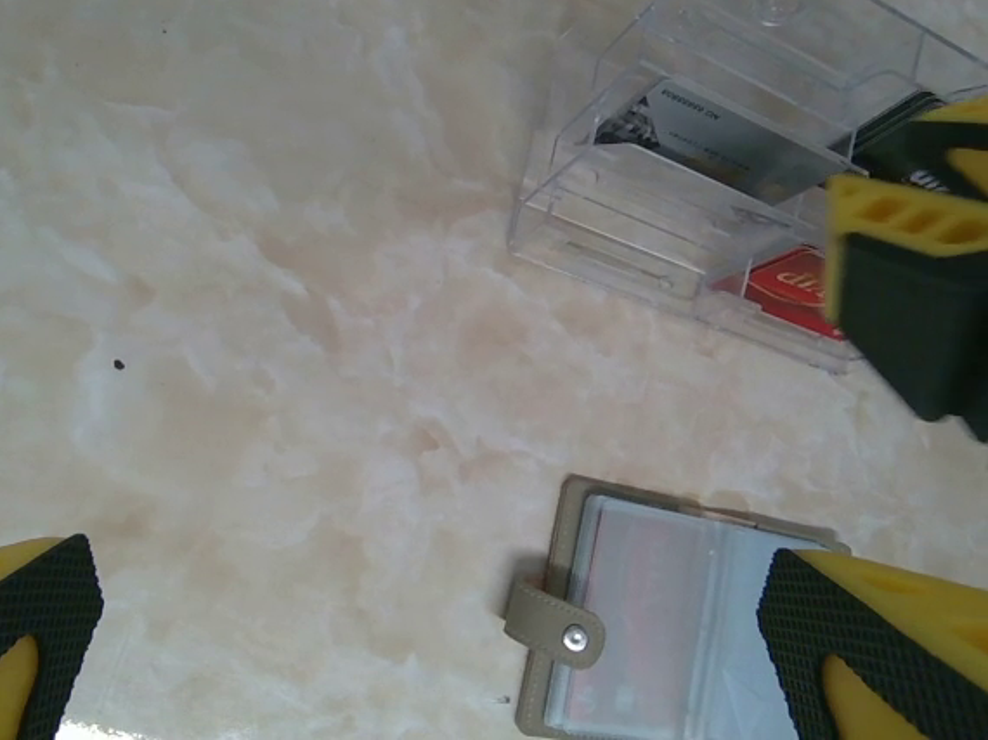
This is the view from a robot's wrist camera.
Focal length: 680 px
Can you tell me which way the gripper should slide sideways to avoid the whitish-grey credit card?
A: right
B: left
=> B
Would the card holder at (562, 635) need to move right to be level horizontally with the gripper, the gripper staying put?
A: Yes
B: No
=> B
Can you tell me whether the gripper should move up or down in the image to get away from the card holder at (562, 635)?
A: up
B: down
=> A
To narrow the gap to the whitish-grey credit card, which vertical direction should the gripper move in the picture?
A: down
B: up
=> B
